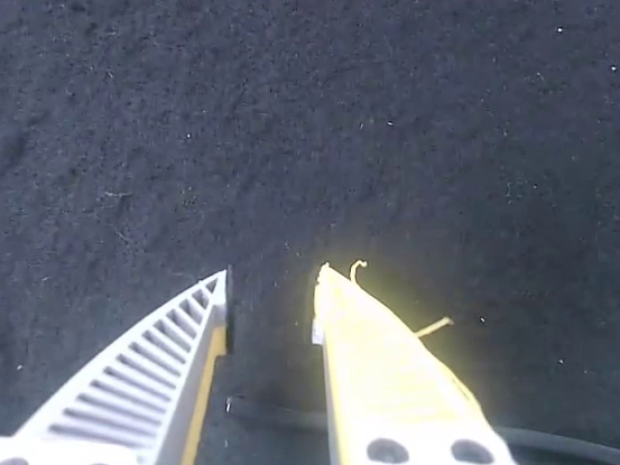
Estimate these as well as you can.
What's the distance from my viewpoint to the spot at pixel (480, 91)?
about 19.4 cm
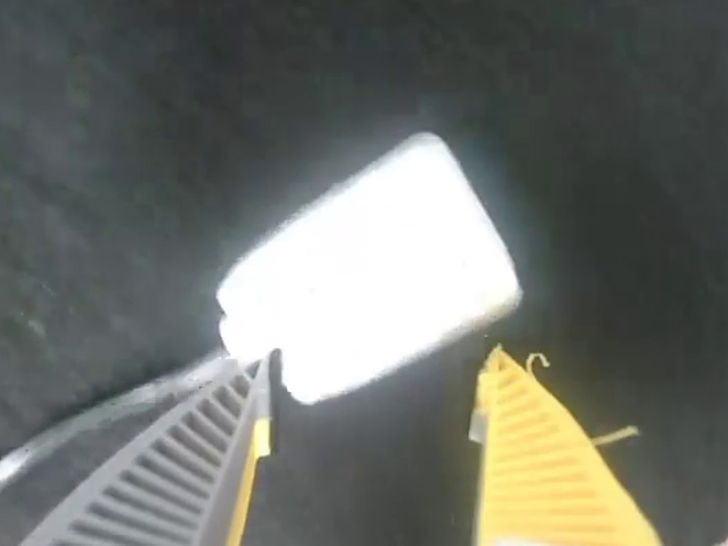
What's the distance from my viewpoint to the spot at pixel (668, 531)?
about 15.7 cm
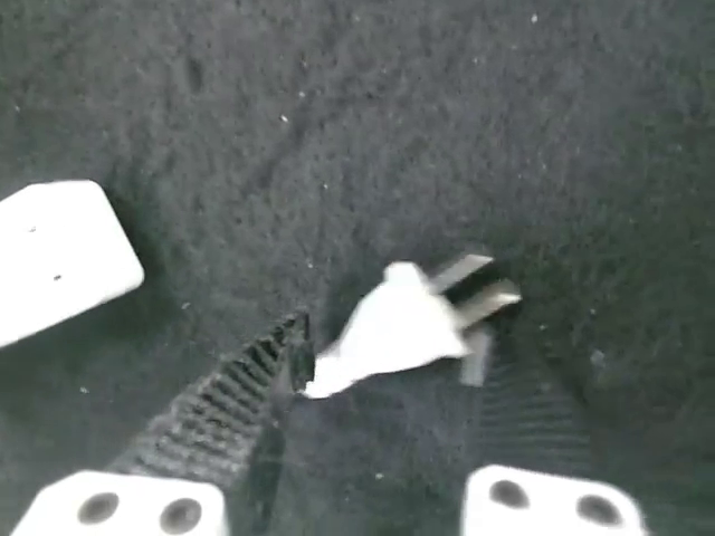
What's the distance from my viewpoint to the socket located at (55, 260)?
about 12.3 cm
